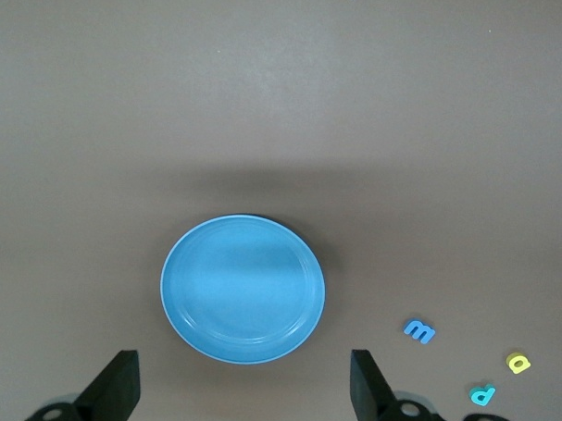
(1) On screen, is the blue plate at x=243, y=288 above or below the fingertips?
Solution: above
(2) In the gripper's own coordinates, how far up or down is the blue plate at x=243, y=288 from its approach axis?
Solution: down: 4.5 centimeters
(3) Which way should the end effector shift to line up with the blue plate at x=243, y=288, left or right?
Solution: left
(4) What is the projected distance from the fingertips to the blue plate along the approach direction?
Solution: 28.2 centimeters
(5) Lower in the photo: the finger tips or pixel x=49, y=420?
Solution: pixel x=49, y=420
